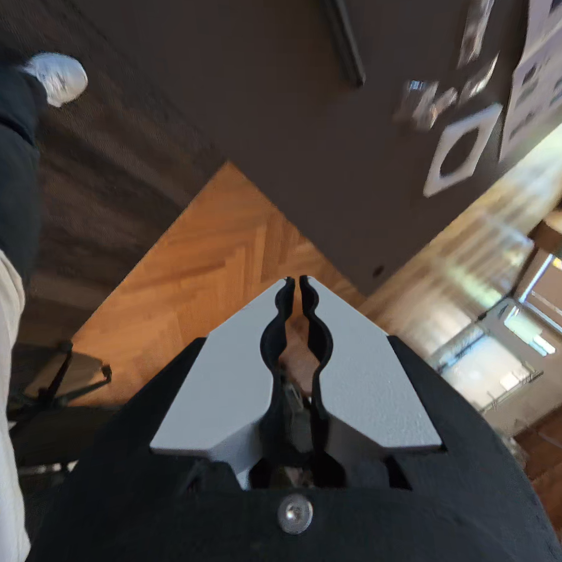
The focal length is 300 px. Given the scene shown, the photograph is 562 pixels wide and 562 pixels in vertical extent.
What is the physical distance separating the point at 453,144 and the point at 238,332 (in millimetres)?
556

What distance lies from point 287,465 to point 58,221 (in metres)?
2.282

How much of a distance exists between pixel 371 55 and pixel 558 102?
531 millimetres

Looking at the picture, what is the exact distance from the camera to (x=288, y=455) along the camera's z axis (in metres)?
2.332

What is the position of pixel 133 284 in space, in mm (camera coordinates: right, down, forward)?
(-793, 37, 1687)

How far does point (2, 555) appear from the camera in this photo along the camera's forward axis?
0.222m

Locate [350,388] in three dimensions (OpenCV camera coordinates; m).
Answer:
(0.018, 0.029, 0.075)

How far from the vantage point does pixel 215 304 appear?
214.9 cm

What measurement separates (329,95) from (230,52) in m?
0.116

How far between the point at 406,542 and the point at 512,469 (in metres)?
0.029

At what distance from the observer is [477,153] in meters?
0.539

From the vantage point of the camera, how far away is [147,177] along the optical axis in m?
1.365

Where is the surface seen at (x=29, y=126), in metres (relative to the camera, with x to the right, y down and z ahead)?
(-0.537, -0.325, 0.713)

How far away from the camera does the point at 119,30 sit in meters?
0.225

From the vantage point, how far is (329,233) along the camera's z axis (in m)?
0.495

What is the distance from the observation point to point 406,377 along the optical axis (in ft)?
0.253

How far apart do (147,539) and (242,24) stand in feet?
1.049

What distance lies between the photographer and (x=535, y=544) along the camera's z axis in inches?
1.71
